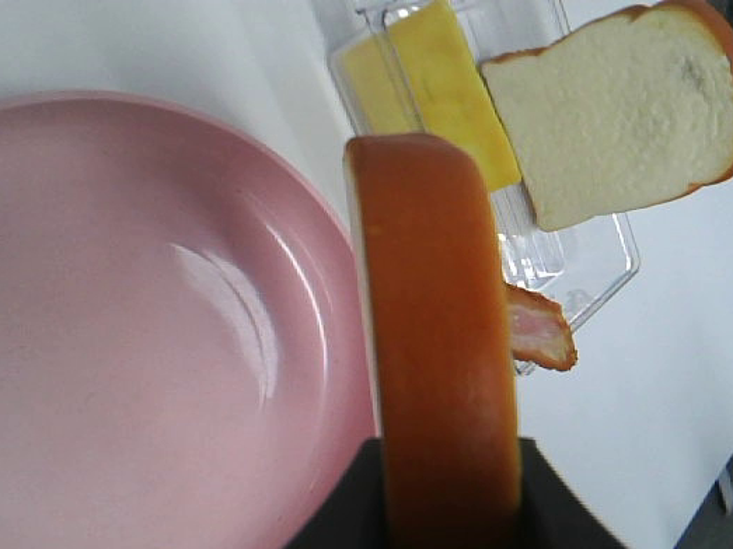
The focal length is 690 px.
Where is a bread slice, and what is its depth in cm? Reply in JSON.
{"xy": [422, 216], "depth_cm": 9.2}
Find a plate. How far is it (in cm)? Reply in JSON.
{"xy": [185, 395], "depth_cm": 27.6}
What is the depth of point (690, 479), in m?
0.57
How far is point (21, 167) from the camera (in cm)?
23.6
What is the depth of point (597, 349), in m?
0.48
